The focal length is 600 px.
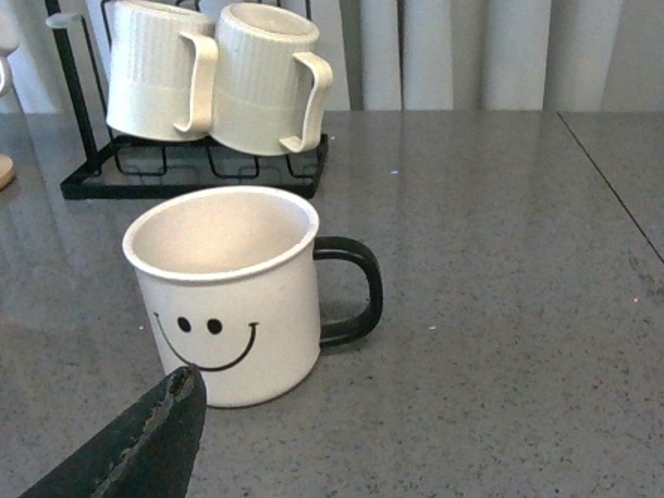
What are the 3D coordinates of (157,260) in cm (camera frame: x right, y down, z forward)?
(-8.9, 0.6, 31.3)

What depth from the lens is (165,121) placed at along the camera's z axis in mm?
479

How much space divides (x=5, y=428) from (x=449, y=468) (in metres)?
0.221

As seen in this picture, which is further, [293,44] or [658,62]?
[658,62]

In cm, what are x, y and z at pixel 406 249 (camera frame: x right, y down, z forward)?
(5.5, 0.0, 44.0)

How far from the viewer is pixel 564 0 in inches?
26.08

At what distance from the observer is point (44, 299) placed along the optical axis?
40.9 cm

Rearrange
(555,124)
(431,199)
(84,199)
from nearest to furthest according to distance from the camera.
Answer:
(431,199)
(84,199)
(555,124)

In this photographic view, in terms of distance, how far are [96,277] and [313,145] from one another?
185mm

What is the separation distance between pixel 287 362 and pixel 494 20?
54.2cm

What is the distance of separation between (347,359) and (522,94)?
49.9 centimetres

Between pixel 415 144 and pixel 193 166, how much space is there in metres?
0.227

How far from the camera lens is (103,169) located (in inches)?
23.62

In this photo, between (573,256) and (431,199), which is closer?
(573,256)

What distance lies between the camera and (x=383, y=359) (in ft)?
1.108

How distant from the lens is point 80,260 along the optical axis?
44.9cm

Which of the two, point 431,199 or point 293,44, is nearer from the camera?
point 293,44

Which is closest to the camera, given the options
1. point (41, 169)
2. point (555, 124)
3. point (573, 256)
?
point (573, 256)

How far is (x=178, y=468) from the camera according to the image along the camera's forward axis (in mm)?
92

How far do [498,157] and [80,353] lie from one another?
0.415 meters

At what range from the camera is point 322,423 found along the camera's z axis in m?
0.301

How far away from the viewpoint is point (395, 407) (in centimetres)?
30.6

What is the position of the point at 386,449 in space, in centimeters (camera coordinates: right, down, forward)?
(2.6, 9.6, 28.3)
